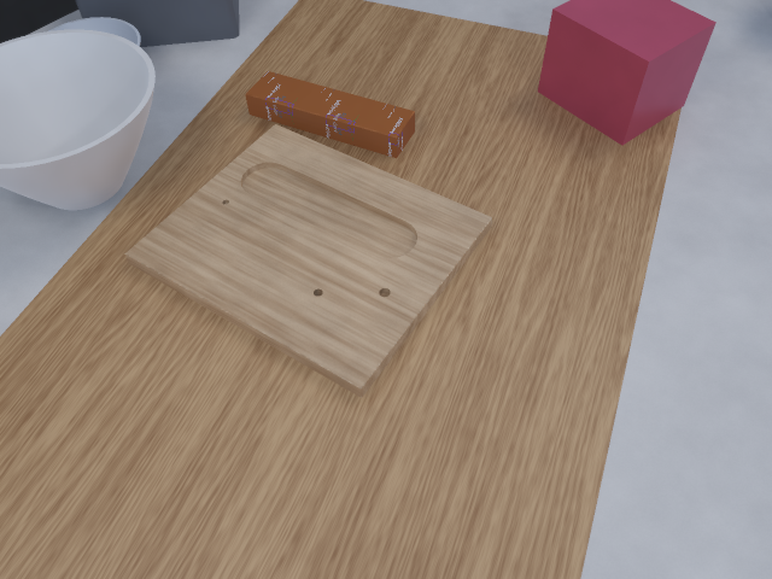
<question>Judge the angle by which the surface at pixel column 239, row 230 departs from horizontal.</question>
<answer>around 0°</answer>
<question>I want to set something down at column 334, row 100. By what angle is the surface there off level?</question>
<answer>around 0°</answer>
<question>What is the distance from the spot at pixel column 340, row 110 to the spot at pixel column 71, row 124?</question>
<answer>around 8in</answer>
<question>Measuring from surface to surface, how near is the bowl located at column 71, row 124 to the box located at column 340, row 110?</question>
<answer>around 3in</answer>
